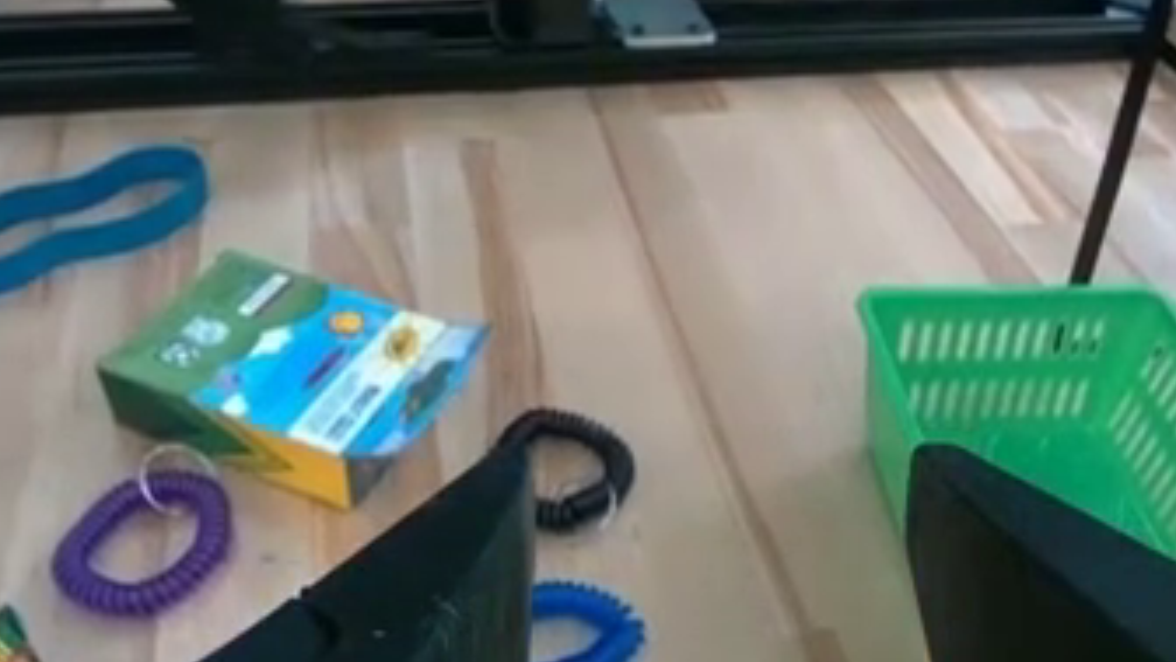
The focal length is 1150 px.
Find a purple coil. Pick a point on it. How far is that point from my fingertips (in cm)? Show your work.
Where the fingertips would meet: pixel (754, 516), depth ~ 10.9 cm
Purple coil: pixel (180, 488), depth ~ 36.4 cm
Ahead = object depth - fingertip depth = 36.4 - 10.9 = 25.5 cm
Right of the fingertips ~ -15.8 cm
Down from the fingertips ~ 3.5 cm
Straight-line distance = sqrt(ahead**2 + right**2 + down**2) = sqrt(25.5**2 + (-15.8)**2 + 3.5**2) = 30.2 cm
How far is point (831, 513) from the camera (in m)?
0.38
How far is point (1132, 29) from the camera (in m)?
0.66
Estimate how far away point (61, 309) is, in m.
0.44
